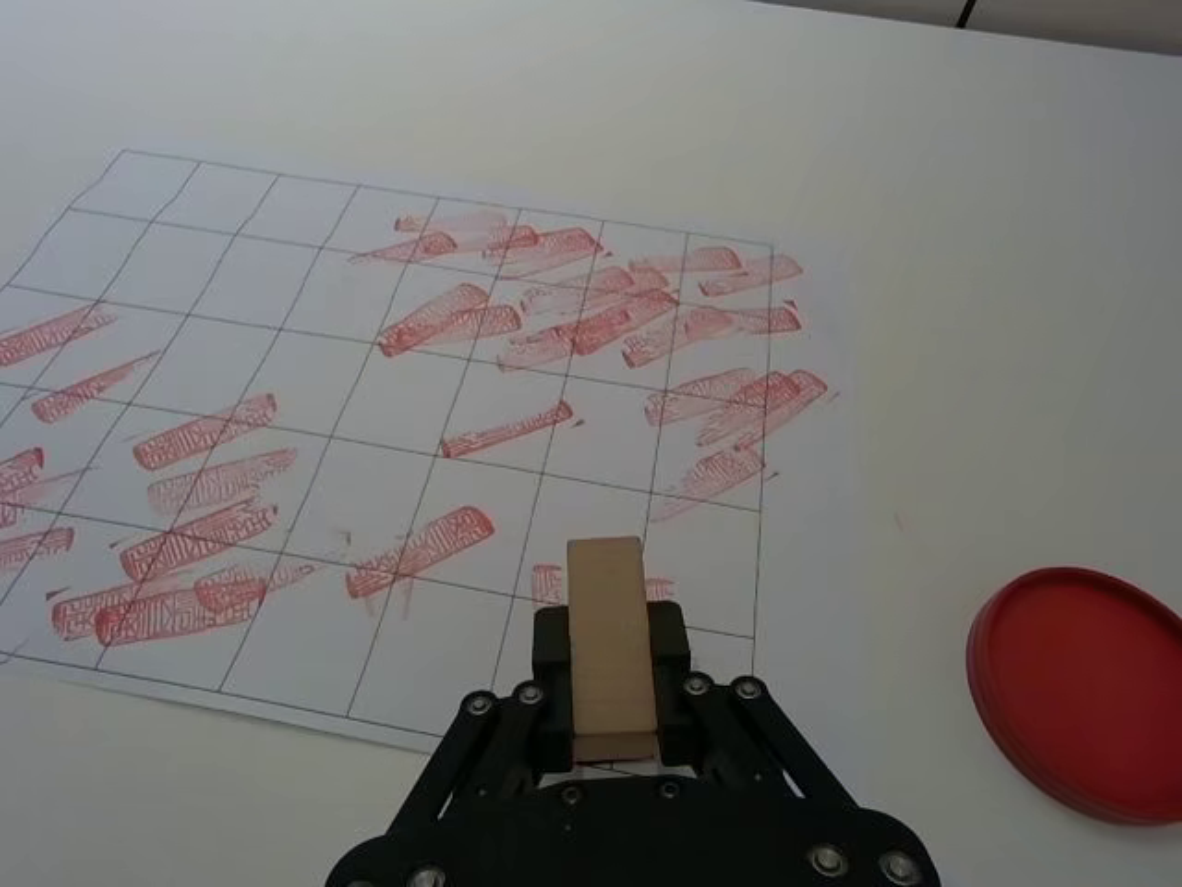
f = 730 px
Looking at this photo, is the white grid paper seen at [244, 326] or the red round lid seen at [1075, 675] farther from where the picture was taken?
white grid paper

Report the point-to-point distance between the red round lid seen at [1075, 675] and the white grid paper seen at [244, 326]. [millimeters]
275

